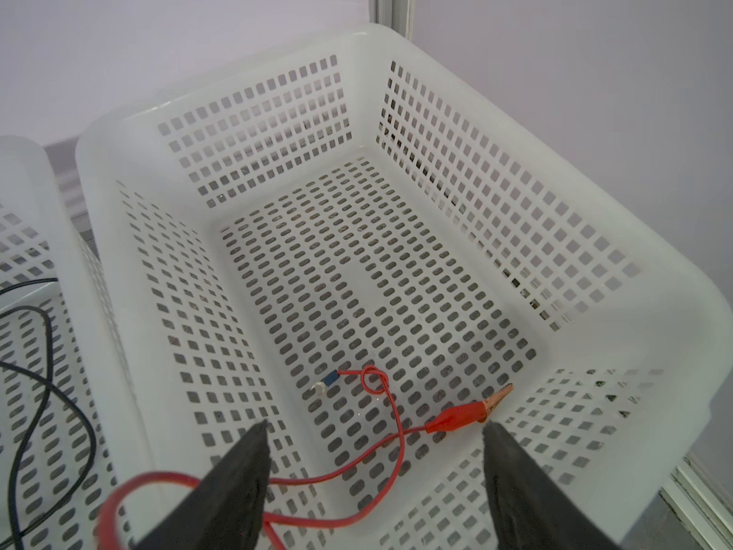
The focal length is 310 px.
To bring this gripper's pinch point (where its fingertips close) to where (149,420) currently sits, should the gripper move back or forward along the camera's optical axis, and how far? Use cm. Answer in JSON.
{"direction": "forward", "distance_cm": 3.7}

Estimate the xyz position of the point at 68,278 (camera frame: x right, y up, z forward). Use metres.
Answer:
(-0.154, -0.002, 0.165)

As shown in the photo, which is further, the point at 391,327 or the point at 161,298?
the point at 391,327

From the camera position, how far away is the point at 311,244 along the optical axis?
28.9 cm

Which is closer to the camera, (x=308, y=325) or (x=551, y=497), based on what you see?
(x=551, y=497)

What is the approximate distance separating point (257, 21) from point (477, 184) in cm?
25.3

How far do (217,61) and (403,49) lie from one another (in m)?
0.18

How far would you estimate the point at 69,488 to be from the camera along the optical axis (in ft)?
0.69

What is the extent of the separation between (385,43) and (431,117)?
78 millimetres

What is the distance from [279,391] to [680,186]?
29.2 centimetres

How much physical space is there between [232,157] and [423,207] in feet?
0.60

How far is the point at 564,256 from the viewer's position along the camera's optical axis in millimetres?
206

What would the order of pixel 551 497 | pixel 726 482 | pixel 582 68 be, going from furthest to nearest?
pixel 726 482 > pixel 582 68 > pixel 551 497

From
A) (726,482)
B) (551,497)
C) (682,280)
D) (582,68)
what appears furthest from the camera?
(726,482)

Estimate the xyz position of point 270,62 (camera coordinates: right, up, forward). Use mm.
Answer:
(-80, 168, 256)

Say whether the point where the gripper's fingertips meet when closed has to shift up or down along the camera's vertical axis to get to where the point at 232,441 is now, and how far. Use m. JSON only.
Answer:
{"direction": "down", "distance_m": 0.031}

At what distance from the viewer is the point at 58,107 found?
10.53 inches

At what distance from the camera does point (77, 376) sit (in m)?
0.24

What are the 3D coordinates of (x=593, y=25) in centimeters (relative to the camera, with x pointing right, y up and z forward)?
(14.2, 14.5, 18.2)

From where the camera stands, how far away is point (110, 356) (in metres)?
0.14

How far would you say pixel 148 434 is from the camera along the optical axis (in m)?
0.13

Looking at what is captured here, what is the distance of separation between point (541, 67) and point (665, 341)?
190 mm

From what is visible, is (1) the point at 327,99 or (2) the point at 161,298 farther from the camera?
(1) the point at 327,99

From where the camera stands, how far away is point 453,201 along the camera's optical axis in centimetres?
27.5

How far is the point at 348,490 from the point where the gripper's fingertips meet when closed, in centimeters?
13.8

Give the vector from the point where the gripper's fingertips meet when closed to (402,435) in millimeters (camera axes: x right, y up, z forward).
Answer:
(23, -55, 116)

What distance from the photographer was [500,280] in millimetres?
257
